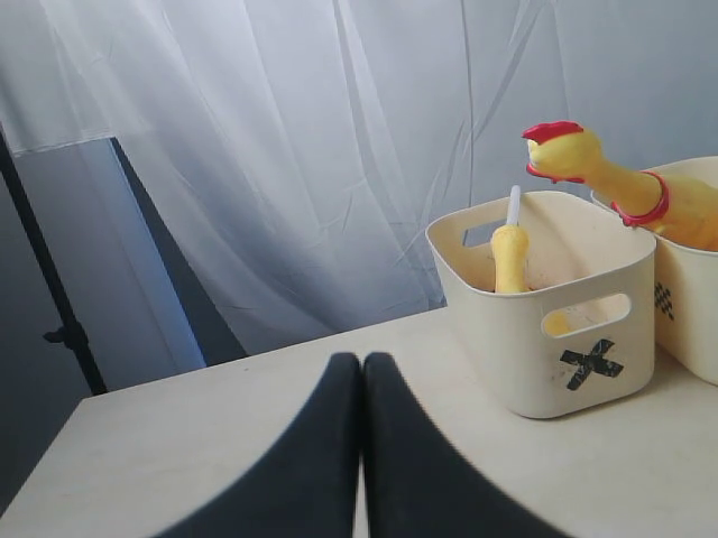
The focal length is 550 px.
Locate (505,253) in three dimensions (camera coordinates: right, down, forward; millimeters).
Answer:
(162, 11, 606)

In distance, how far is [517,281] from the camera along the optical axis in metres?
0.59

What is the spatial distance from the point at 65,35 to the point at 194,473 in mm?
643

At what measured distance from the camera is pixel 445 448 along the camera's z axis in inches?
3.13

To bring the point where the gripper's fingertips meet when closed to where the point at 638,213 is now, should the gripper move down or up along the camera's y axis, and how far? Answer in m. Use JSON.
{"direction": "up", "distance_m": 0.060}

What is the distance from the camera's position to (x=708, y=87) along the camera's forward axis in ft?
2.69

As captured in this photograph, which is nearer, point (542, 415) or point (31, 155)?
point (542, 415)

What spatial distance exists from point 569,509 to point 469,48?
0.60m

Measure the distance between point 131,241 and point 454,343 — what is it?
651 mm

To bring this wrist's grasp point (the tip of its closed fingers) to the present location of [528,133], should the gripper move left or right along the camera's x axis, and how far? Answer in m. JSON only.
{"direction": "right", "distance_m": 0.137}

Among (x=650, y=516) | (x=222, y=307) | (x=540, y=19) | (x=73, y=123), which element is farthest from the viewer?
(x=222, y=307)

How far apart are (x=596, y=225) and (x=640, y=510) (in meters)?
0.29

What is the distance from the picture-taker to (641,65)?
809 mm

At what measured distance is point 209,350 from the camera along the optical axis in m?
1.11

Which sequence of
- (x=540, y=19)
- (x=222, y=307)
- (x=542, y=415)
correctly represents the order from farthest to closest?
1. (x=222, y=307)
2. (x=540, y=19)
3. (x=542, y=415)

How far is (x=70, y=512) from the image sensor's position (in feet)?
1.86

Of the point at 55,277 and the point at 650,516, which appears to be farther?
the point at 55,277

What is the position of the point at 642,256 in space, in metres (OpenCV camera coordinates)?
(0.268, 0.012, 0.525)

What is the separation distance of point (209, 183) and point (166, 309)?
32.6 cm

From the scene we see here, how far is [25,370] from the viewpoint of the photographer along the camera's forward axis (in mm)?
1006

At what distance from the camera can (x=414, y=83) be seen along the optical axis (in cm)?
80.1

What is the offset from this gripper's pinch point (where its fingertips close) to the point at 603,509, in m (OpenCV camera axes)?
(0.188, 0.173, 0.311)

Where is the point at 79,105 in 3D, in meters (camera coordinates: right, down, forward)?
(-0.423, -0.209, 0.848)

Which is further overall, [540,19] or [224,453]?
[540,19]

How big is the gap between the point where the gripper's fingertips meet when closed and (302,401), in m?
0.55

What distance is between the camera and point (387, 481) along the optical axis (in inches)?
2.79

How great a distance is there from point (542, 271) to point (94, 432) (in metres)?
0.60
